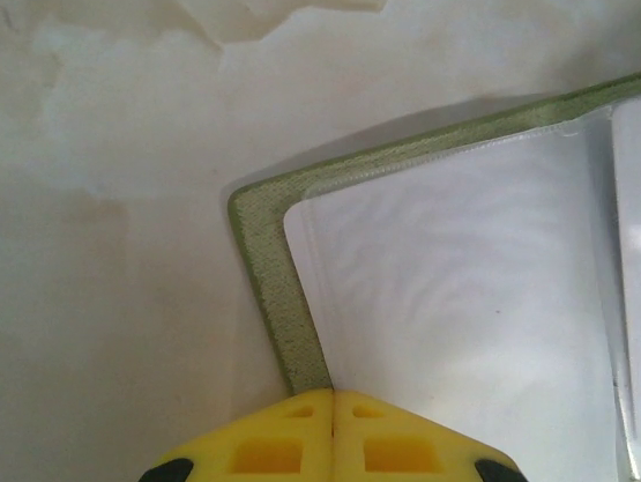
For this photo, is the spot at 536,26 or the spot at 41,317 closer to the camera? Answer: The spot at 41,317
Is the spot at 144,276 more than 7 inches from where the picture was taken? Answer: No
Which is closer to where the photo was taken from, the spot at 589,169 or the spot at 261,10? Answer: The spot at 261,10
